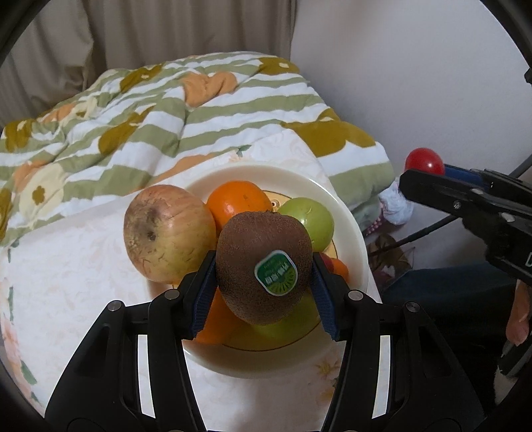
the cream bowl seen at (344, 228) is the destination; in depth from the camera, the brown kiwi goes farther
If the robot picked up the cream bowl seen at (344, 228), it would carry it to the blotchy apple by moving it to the left in the frame.
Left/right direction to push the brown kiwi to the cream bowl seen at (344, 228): right.
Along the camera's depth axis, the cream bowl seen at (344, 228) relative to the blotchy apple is farther.
